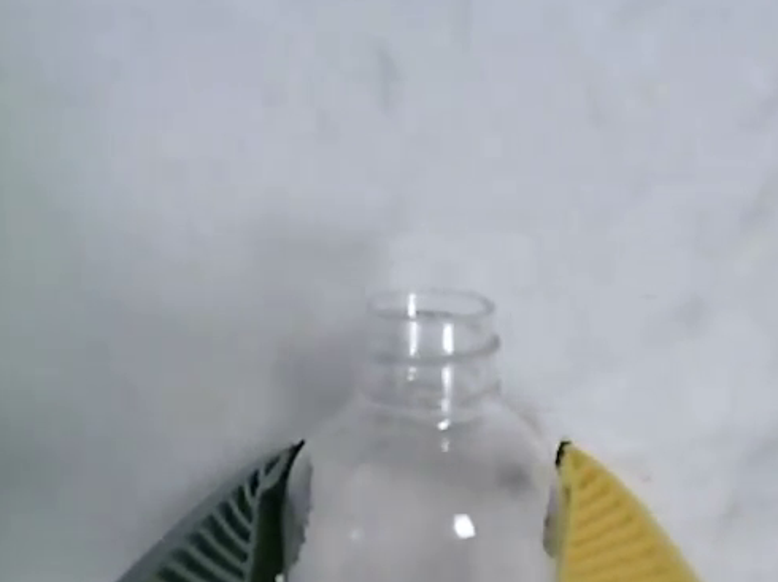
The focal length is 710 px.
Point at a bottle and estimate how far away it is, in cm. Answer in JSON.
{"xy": [419, 574], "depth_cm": 12.6}
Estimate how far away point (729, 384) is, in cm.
12.3
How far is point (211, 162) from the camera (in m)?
0.12
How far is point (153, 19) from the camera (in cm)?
11.9
